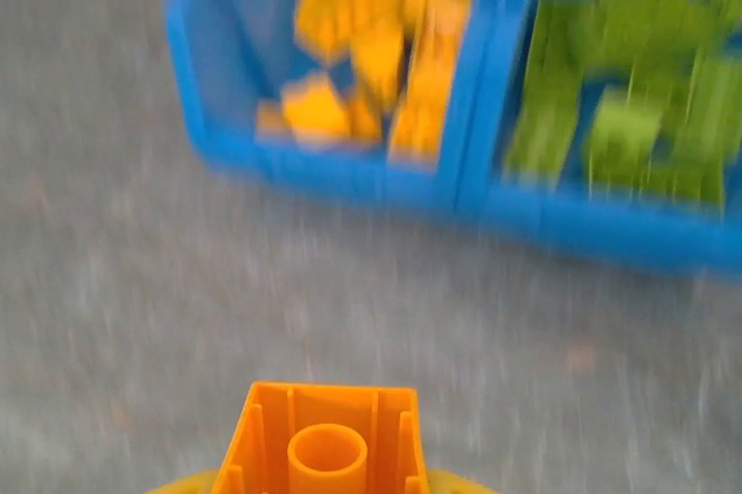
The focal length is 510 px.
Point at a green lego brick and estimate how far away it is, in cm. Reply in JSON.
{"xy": [547, 124], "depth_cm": 29.6}
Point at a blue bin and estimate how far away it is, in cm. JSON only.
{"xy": [235, 51], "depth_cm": 28.9}
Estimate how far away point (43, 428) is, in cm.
31.8
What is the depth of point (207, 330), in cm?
31.6
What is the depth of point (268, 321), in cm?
31.1
